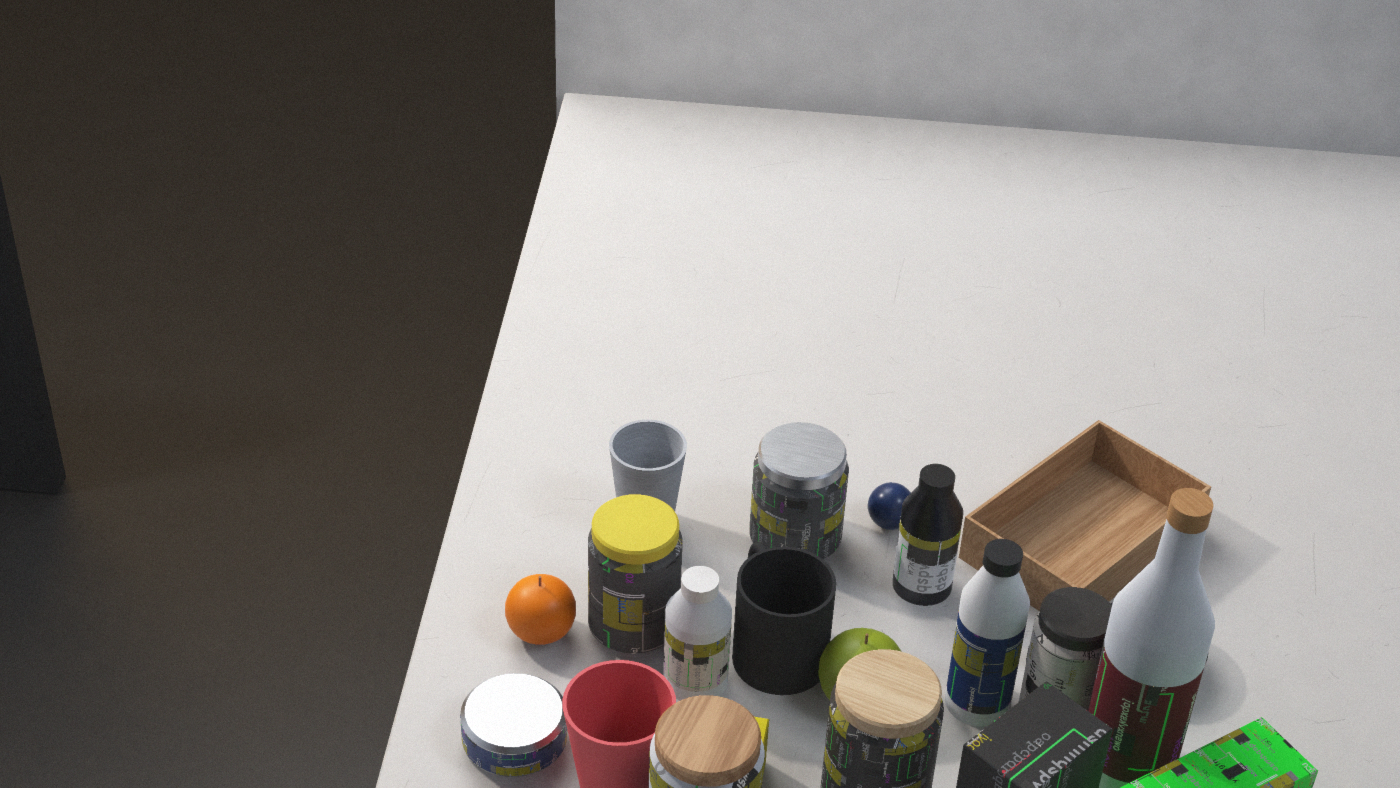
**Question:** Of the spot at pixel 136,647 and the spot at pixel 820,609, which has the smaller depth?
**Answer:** The spot at pixel 820,609.

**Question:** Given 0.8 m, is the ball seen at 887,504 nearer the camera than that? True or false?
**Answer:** False.

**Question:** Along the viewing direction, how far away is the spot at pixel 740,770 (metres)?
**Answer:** 1.48 m.

